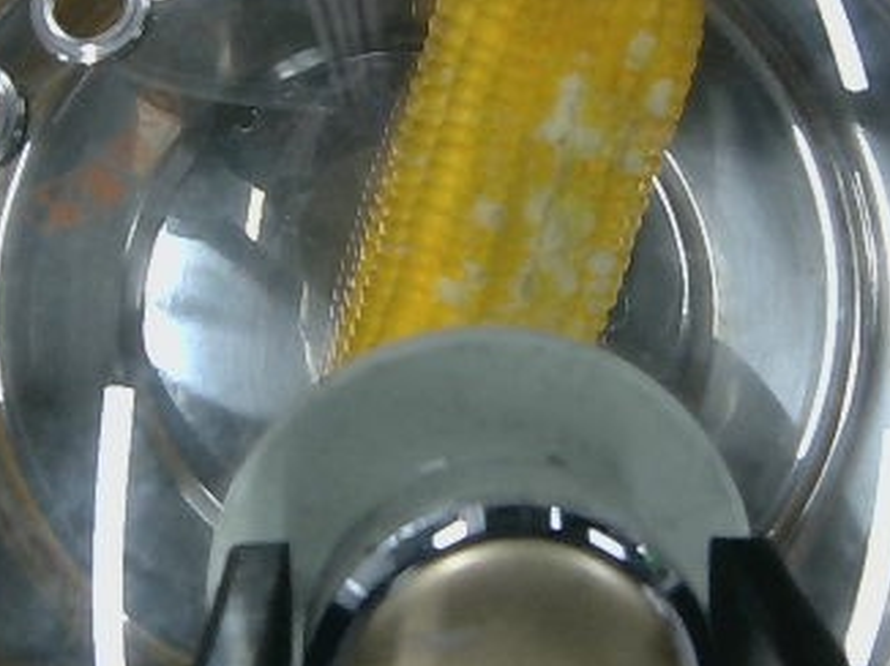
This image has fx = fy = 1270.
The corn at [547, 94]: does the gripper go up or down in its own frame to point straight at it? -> up
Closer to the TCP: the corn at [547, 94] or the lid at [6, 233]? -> corn
